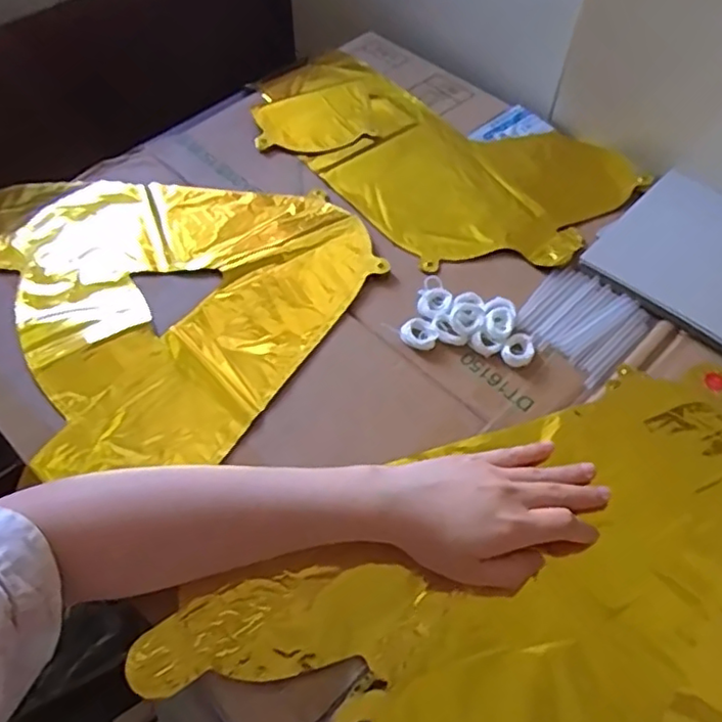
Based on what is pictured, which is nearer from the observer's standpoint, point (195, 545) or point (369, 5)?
point (195, 545)

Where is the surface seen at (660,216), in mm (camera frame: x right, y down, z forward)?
(267, -129, 575)

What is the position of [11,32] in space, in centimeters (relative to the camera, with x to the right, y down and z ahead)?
(-44.3, -41.7, 81.8)

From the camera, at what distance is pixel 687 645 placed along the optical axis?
38.0cm

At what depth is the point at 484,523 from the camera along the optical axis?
38.1 centimetres

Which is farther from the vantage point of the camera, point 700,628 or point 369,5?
point 369,5

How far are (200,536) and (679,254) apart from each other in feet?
1.501

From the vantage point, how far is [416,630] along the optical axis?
15.33 inches

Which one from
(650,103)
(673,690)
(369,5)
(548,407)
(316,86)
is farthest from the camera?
(369,5)

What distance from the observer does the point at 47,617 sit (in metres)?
0.346

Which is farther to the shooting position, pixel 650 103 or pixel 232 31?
pixel 232 31

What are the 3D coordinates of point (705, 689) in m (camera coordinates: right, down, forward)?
(0.196, 0.187, 0.367)

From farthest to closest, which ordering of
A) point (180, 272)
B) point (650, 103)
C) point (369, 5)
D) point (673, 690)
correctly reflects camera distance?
point (369, 5), point (650, 103), point (180, 272), point (673, 690)

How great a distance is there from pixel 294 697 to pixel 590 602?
0.616 ft

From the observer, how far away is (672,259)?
558 millimetres

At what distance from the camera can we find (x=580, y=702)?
37.0cm

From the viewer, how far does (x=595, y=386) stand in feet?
1.597

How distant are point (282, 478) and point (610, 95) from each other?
49.3 centimetres

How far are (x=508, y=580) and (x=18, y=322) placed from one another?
0.411m

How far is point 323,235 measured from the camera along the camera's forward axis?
56.0 cm

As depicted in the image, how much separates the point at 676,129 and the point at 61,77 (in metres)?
0.790

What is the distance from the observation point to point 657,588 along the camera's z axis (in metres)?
0.399

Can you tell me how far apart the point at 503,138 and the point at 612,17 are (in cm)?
13.9
